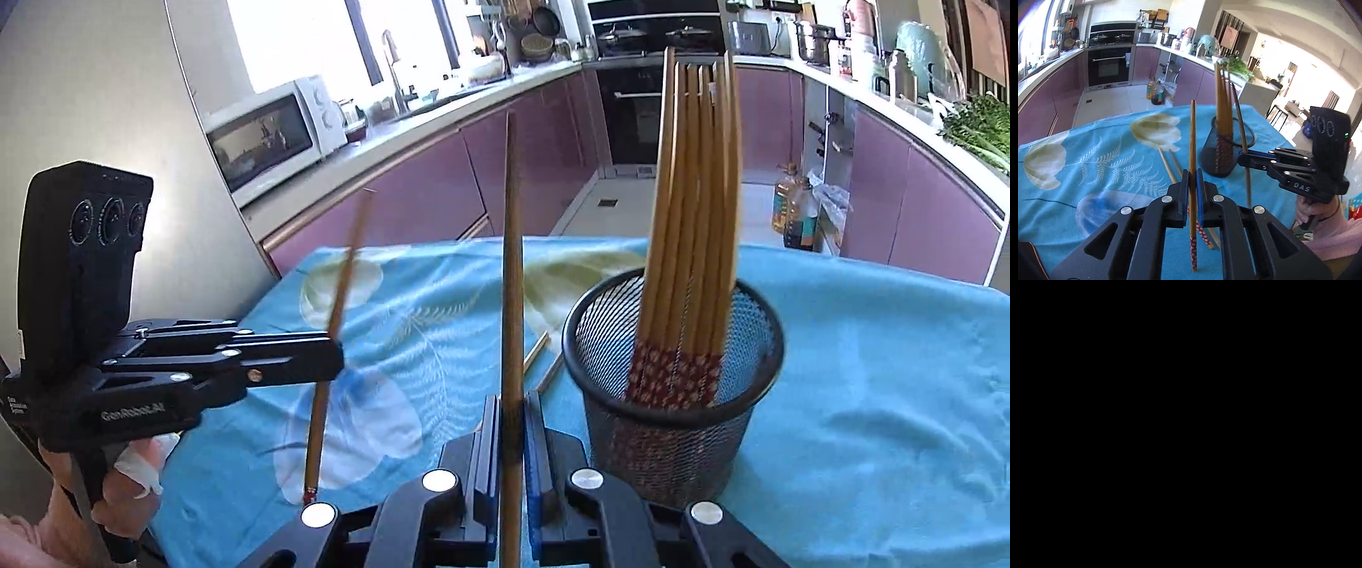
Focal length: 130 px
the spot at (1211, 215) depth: 69 mm
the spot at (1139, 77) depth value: 2136 mm
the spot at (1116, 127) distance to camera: 269 mm
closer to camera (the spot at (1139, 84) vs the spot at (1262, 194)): the spot at (1262, 194)
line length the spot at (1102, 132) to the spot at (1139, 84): 2371 mm
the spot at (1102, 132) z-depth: 247 mm
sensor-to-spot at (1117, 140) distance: 251 mm
